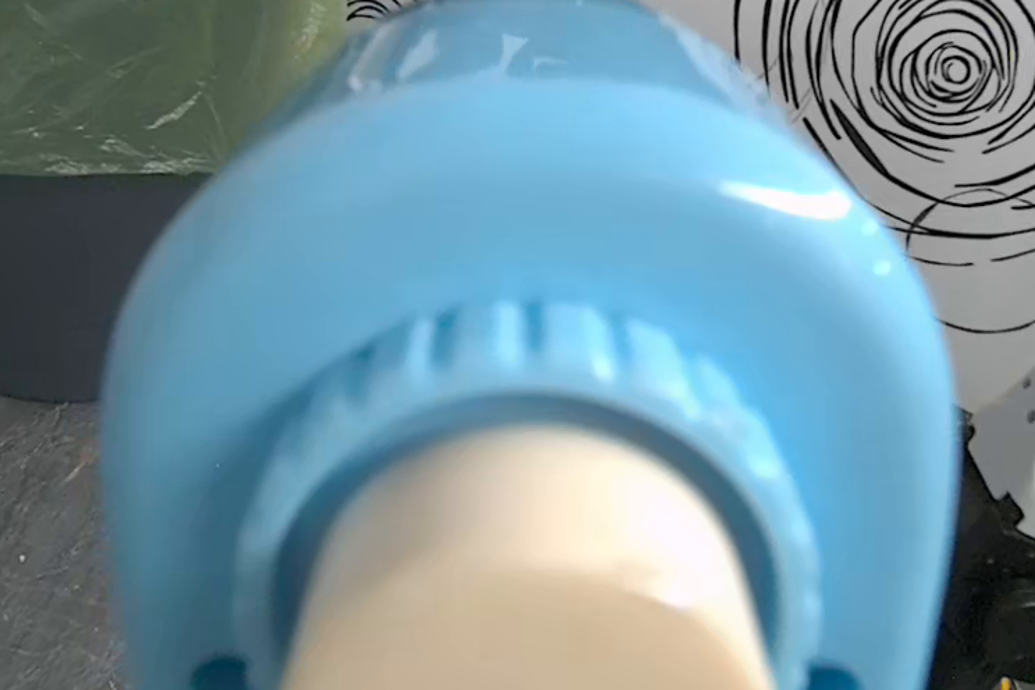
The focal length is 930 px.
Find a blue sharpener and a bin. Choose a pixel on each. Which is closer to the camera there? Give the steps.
Blue sharpener: pixel (533, 527), depth: about 5.2 cm
Bin: pixel (24, 18), depth: about 35.5 cm
Depths: 5.2 < 35.5
Closer: blue sharpener
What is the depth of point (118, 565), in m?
0.065
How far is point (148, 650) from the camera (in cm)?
6.6
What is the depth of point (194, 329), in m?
0.060
